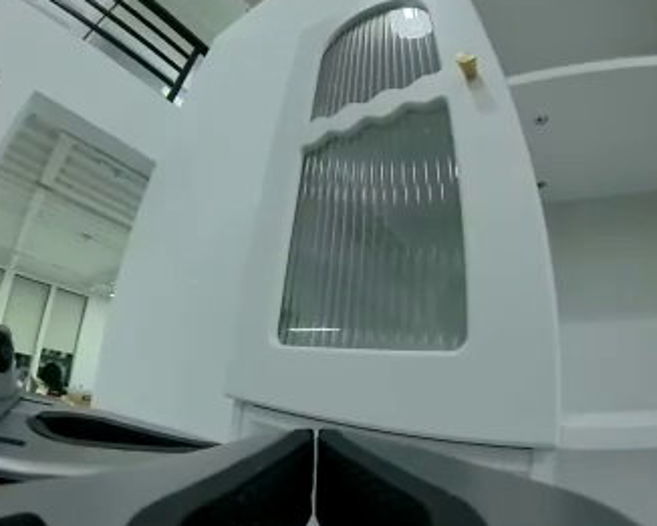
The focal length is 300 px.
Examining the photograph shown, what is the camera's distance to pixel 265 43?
4.495 ft

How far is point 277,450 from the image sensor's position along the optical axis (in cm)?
8.6

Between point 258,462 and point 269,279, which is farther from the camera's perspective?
point 269,279

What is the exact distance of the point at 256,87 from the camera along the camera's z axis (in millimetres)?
1179

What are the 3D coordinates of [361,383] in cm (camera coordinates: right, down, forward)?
(2.6, 9.3, 22.4)

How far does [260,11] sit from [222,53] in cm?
39.4

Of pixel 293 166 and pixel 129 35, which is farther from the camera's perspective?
pixel 129 35

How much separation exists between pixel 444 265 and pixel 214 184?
1.01 meters

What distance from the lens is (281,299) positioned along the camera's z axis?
304 millimetres

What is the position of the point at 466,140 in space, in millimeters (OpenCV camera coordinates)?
(119, -108, 245)

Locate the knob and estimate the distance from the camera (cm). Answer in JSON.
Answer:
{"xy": [468, 69], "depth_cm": 25.5}

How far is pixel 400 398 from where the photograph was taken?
20.3 cm

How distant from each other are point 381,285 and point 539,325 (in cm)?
12.4

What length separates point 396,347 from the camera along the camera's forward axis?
0.23 m

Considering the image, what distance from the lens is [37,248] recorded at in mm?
3296

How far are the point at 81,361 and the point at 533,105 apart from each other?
283.52 inches

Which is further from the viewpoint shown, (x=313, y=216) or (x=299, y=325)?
(x=313, y=216)

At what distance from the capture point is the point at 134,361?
983mm
